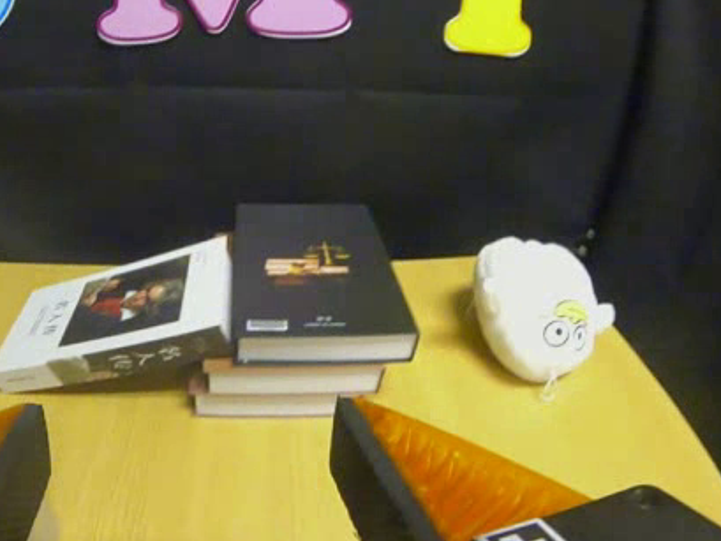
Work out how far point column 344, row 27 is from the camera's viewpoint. 0.771 metres
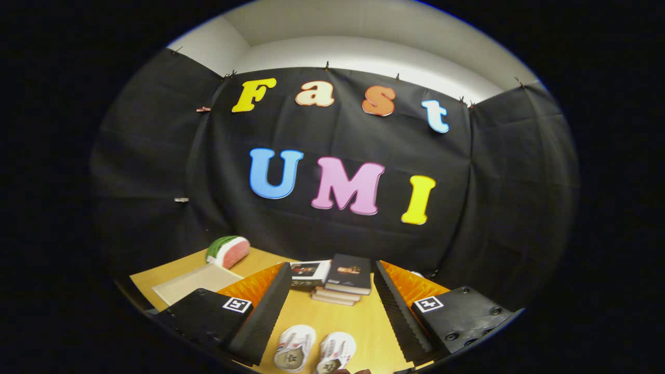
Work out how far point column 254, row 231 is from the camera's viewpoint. 0.943 metres
